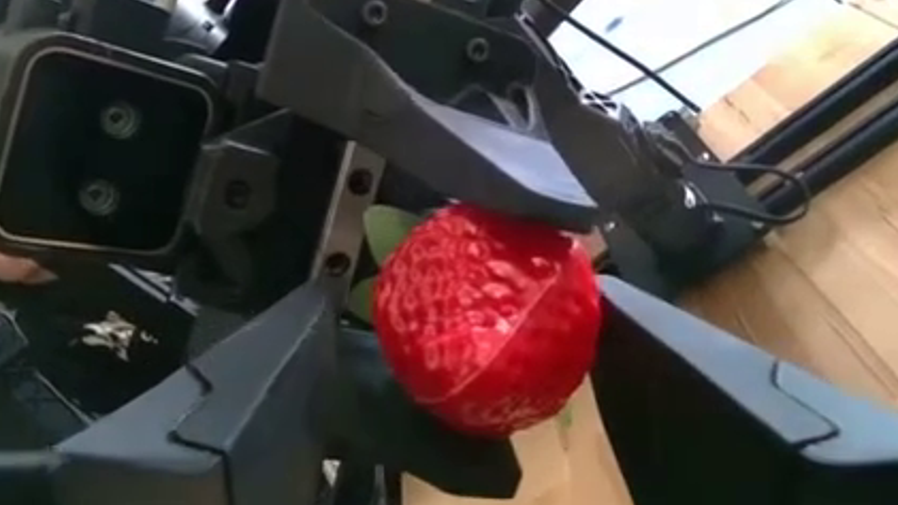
Q1. Please check if the strawberry's width goes beyond 7 cm. (yes/no)
A1. No.

